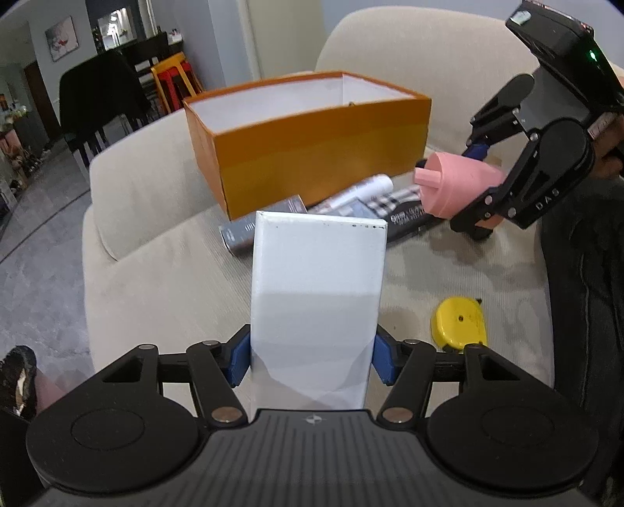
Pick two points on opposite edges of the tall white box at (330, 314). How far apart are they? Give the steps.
Real span ≈ 5.2 cm
Endpoints: (251, 309), (377, 318)
Span in pixels = √((377 - 251)² + (318 - 309)²) = 126 px
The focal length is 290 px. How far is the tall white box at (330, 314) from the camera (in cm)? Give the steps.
Distance from the camera = focal length × real span / span in pixels = 290 × 5.2 / 126 = 12.0 cm
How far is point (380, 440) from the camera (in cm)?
5.4
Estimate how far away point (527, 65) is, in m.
0.300
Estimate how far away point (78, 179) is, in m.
1.771
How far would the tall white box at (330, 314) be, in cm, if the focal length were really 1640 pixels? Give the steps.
Distance from the camera = focal length × real span / span in pixels = 1640 × 5.2 / 126 = 67.7 cm
